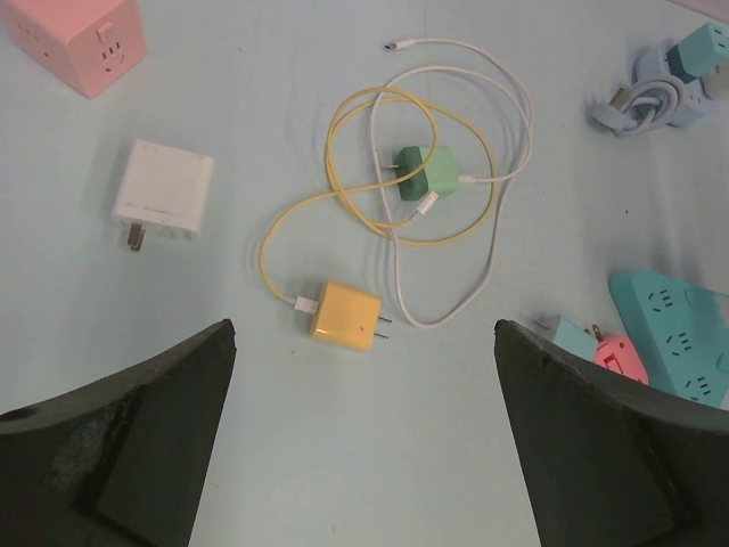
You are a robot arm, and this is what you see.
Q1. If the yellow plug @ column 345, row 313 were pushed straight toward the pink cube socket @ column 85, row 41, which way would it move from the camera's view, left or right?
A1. Left.

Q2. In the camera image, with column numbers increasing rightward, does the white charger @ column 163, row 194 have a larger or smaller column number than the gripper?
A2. Smaller.

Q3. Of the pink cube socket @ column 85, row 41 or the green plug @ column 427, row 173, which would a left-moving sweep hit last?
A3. The pink cube socket.

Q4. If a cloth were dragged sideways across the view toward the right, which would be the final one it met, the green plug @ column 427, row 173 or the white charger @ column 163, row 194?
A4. The green plug.

